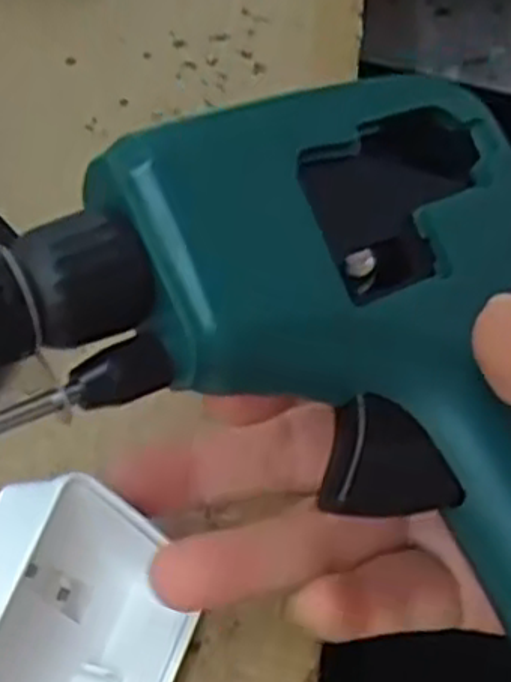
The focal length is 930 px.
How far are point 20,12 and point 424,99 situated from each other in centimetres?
19.9

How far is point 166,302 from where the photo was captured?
167 mm

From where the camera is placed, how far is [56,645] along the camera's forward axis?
0.215m

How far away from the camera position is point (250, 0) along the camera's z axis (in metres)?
0.360

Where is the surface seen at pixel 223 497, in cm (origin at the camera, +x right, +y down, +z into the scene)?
(-0.8, 3.7, 21.8)

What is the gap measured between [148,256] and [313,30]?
0.712ft

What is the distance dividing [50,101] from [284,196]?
0.580 ft

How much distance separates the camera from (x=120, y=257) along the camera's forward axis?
0.165m

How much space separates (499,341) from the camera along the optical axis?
6.59 inches

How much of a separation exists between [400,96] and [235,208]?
46mm

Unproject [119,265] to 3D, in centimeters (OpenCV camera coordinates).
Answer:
(-2.4, -1.3, 16.5)

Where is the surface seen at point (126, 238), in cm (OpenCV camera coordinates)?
(-2.3, -1.7, 16.6)

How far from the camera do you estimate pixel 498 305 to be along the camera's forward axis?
167mm

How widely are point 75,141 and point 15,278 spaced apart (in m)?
0.173

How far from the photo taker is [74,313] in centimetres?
16.2

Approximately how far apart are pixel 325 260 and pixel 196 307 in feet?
0.090

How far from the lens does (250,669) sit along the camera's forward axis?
22.7 centimetres

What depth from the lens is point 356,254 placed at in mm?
189
